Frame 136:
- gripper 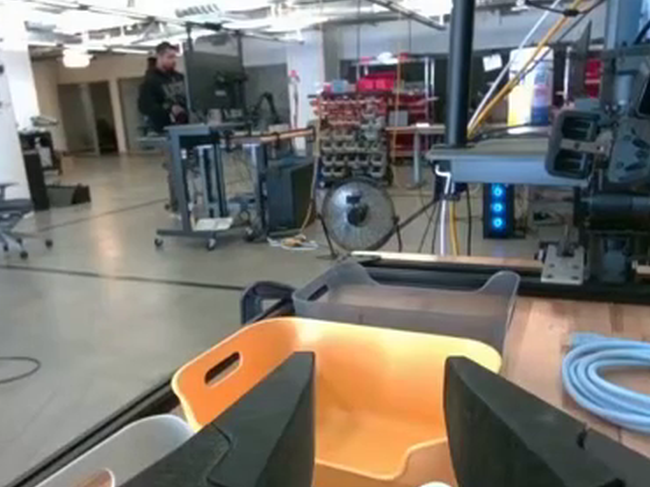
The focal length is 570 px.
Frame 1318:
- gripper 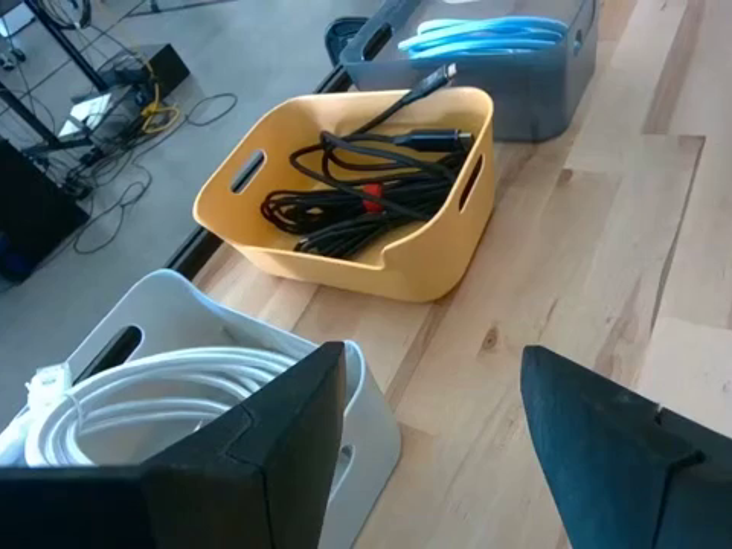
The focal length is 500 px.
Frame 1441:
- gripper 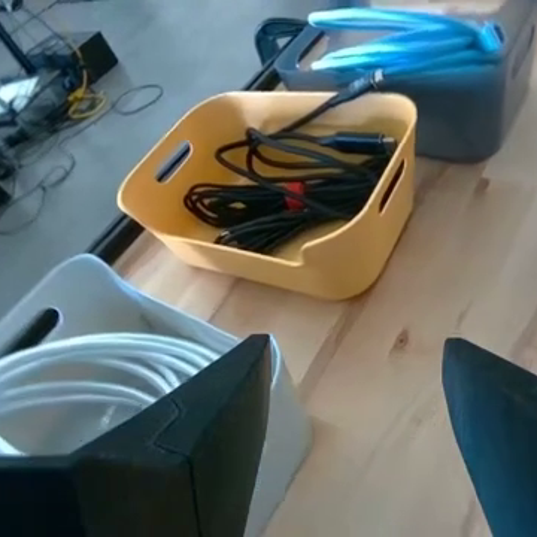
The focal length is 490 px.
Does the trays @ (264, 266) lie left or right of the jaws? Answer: left
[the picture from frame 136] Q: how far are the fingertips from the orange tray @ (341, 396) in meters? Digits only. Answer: 0.355
